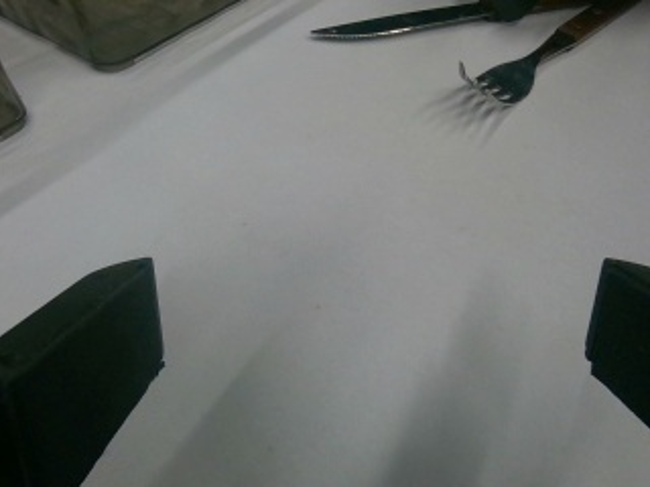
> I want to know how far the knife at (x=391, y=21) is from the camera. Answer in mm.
The knife at (x=391, y=21) sits about 238 mm away.
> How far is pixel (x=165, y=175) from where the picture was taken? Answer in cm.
I'd estimate 16.3 cm.
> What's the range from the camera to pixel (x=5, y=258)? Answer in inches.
The camera is 5.4 in from pixel (x=5, y=258).
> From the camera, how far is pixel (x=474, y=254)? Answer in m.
It's 0.154 m away.
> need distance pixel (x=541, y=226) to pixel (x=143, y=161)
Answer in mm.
They're about 152 mm apart.
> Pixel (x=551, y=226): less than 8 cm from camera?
No
